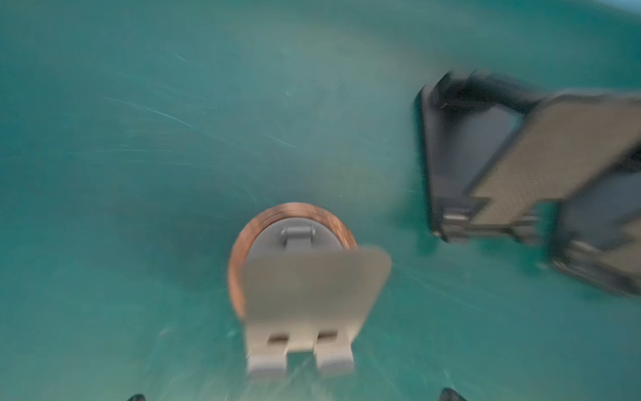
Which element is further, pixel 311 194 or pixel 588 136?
pixel 311 194

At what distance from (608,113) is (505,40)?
160 millimetres

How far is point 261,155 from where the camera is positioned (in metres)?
0.211

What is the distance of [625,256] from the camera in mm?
211

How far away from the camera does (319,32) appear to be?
24.4 cm

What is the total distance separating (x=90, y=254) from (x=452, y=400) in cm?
21.2

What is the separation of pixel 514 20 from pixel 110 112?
13.19 inches

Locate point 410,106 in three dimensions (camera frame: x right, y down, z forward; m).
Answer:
(0.068, -0.067, 0.240)

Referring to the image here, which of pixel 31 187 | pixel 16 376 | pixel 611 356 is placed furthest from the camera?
pixel 611 356

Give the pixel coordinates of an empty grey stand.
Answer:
(307, 294)

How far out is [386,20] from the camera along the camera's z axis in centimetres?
25.7

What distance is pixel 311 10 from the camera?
24.8 centimetres

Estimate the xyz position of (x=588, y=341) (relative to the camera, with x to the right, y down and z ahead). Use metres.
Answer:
(0.188, 0.094, 0.216)

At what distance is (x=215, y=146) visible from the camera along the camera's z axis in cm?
20.7

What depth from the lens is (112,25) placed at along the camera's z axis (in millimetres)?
216

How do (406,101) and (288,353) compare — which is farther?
(406,101)

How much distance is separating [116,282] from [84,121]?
0.363 ft

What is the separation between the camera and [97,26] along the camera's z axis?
0.214 meters
